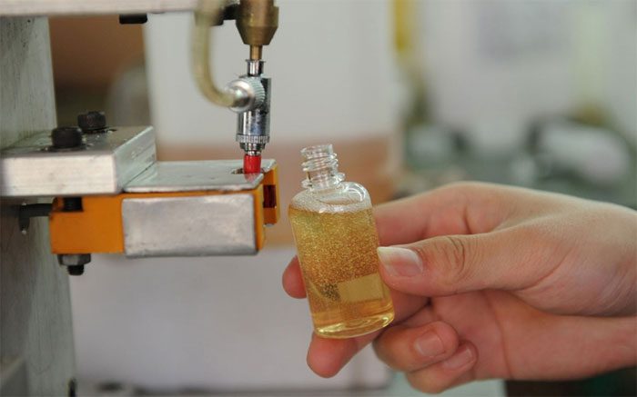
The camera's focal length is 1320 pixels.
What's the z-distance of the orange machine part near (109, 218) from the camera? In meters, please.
Around 0.464m.
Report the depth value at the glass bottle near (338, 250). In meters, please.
0.541m or so.
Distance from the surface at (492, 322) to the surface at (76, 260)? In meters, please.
About 0.301m, straight-line.
